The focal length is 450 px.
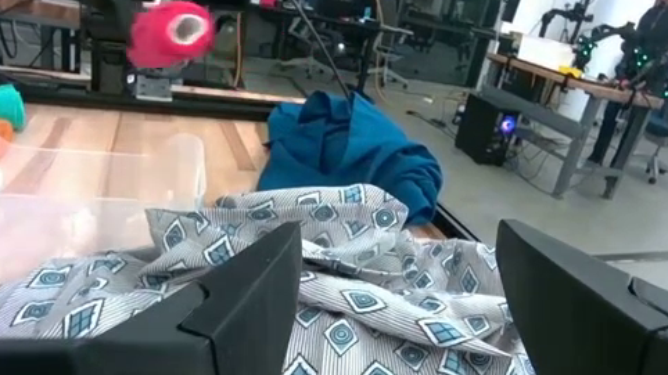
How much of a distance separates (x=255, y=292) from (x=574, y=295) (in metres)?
0.054

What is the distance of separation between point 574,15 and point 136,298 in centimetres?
383.5

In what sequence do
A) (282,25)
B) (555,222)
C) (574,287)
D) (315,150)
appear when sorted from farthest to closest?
(282,25) → (555,222) → (315,150) → (574,287)

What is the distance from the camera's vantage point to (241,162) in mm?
604

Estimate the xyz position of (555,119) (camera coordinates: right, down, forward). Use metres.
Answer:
(1.493, -0.457, 2.908)

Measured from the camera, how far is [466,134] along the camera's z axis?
336.0cm

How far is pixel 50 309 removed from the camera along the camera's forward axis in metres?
0.265

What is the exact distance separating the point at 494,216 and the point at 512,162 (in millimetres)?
1039

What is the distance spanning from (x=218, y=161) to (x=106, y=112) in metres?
0.206

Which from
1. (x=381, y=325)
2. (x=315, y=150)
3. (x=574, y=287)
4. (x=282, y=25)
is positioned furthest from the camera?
(x=282, y=25)

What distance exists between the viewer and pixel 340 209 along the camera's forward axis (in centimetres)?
36.3

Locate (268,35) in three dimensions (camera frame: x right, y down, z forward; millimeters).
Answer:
(-511, -1203, 3554)

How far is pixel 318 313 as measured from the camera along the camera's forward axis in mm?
280

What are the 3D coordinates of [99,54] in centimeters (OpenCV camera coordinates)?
(-33.5, -19.1, 66.2)

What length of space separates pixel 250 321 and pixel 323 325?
0.685 ft

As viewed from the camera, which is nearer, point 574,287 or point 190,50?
point 574,287

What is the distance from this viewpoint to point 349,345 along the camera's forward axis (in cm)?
26.1

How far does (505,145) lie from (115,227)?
126.88 inches

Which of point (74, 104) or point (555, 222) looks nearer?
point (74, 104)

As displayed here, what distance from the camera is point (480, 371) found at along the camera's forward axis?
0.879 ft

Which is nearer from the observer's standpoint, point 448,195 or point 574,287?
point 574,287

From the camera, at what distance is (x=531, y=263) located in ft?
0.292

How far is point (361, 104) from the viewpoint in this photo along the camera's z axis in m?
0.591
